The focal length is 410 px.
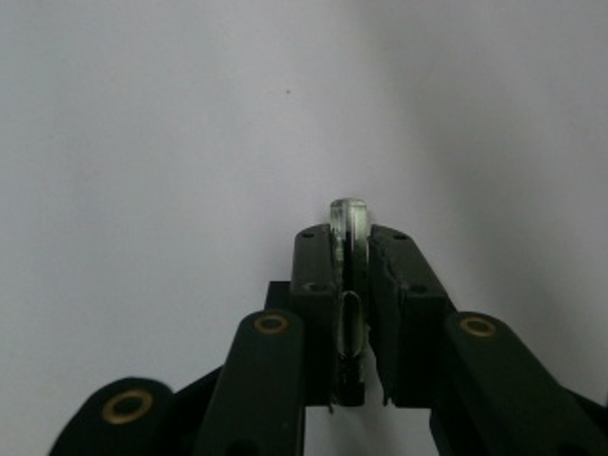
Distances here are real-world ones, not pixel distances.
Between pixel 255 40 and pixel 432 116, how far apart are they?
0.062 meters

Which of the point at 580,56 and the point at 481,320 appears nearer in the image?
the point at 481,320

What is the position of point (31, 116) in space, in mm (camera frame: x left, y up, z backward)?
(86, 35, -130)

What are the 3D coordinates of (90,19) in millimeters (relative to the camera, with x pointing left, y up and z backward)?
(72, 70, -139)

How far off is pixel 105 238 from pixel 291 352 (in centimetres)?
8.1

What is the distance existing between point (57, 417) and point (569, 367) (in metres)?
0.134

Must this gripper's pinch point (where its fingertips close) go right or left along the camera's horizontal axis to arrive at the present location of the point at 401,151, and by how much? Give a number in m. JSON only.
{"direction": "right", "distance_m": 0.019}

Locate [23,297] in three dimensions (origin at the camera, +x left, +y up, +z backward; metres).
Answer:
(0.079, -0.020, -0.116)

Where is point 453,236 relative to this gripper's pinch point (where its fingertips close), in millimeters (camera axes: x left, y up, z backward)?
(-32, 4, -4)

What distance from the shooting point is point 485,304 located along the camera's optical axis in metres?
0.111

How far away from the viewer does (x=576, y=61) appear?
5.05 inches

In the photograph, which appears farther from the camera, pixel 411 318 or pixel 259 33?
pixel 259 33

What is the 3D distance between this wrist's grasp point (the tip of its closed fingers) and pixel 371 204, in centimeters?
1.8

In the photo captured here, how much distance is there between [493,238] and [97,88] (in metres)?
0.129

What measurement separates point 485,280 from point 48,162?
13.3 cm

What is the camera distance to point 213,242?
4.65 inches

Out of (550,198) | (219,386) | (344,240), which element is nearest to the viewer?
(219,386)

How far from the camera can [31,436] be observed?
0.107 meters

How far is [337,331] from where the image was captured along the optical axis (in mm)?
79

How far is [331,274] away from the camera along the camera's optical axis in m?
0.079

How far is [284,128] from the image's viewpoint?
0.414ft

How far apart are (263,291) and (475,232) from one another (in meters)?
0.062

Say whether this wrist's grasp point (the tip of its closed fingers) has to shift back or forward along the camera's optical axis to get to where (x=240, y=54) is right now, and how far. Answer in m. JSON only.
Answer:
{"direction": "forward", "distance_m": 0.021}

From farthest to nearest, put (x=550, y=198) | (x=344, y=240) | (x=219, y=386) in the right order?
(x=550, y=198), (x=344, y=240), (x=219, y=386)

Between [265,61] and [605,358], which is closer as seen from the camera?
[605,358]

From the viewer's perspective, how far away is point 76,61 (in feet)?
0.443

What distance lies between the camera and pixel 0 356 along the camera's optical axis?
0.112 m
